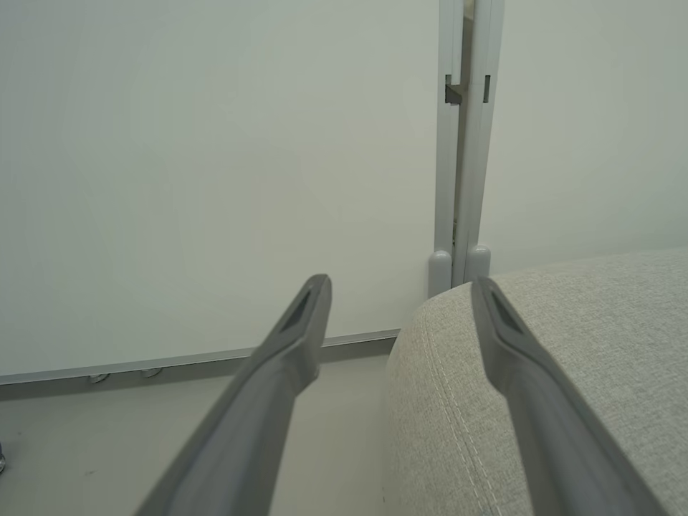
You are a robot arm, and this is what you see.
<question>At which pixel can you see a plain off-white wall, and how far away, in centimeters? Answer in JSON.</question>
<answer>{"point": [145, 157], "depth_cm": 54.2}</answer>
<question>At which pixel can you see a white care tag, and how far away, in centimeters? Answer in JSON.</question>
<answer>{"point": null, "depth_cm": null}</answer>
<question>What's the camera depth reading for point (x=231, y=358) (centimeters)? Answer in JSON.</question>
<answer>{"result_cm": 68.5}</answer>
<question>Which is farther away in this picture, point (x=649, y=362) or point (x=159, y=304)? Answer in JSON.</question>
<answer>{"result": "point (x=159, y=304)"}</answer>
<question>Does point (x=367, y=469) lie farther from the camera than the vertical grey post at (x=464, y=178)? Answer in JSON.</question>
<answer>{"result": false}</answer>
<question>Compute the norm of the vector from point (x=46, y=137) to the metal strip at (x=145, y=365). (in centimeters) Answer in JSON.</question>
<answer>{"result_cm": 39.6}</answer>
